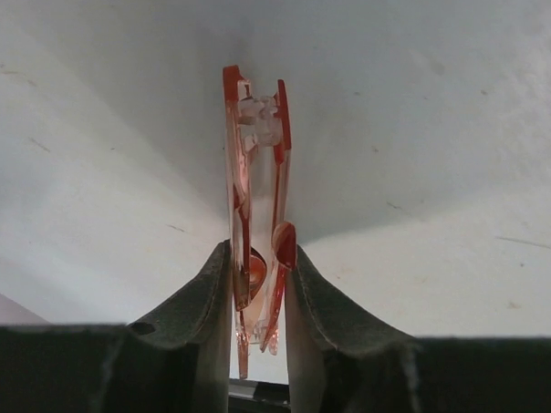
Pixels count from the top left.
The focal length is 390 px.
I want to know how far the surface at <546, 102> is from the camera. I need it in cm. Maybe 7.9 cm.
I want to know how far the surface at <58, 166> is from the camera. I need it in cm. Close to 17.8 cm.
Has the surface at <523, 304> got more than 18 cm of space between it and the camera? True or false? False.
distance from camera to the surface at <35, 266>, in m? 0.336 m from the camera.
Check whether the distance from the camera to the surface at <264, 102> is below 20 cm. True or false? True.
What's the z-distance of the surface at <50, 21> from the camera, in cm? Estimated at 11.2 cm.
